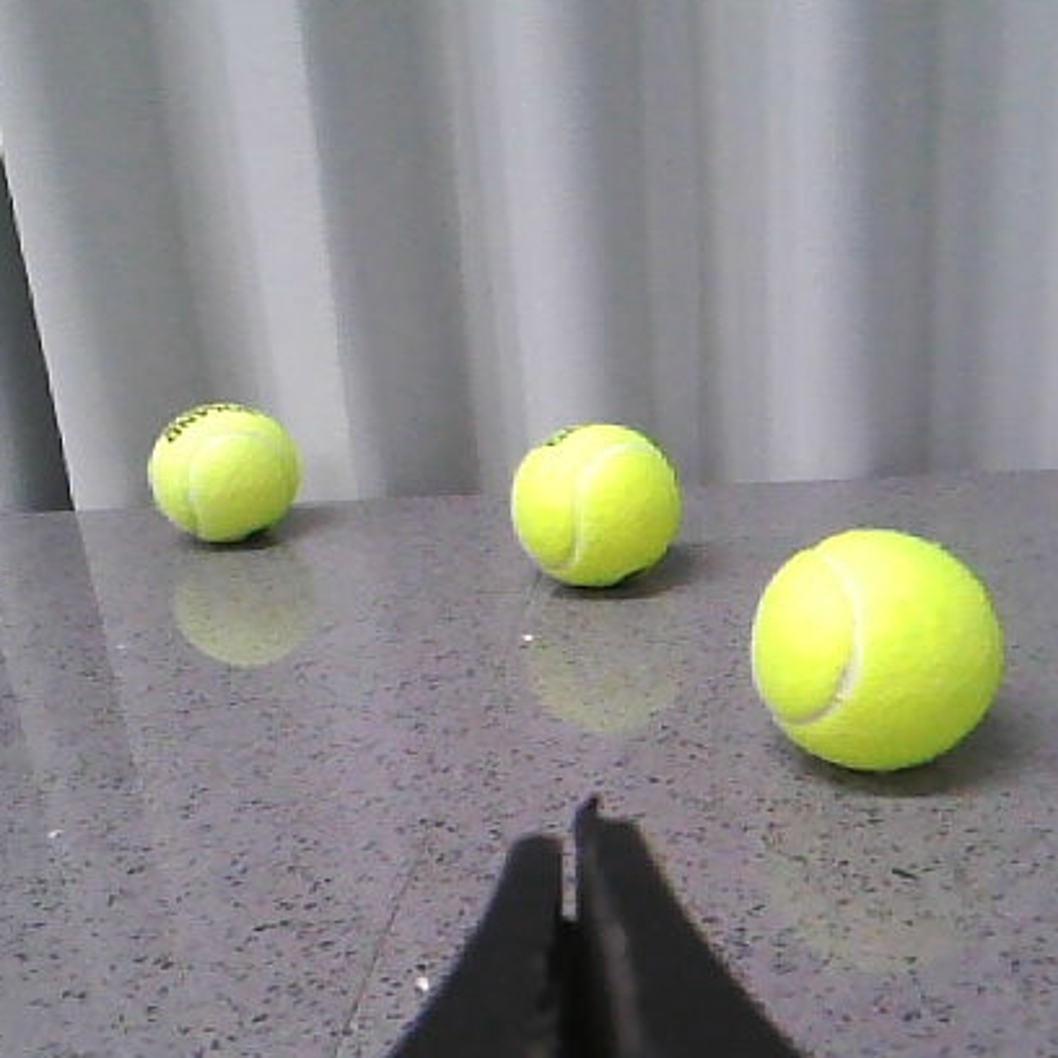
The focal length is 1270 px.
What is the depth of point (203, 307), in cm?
69.3
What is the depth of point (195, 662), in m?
0.474
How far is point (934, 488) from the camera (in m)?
0.618
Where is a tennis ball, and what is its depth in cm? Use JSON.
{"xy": [877, 631], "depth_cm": 32.8}
